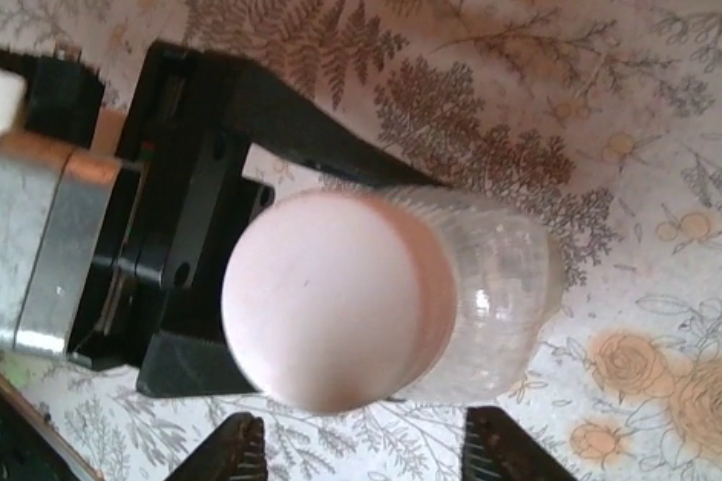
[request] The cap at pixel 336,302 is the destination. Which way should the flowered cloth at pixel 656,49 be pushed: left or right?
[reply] Left
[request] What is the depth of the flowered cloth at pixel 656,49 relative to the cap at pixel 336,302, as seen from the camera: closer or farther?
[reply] Farther
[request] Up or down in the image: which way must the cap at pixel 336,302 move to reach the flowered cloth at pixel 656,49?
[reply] Up
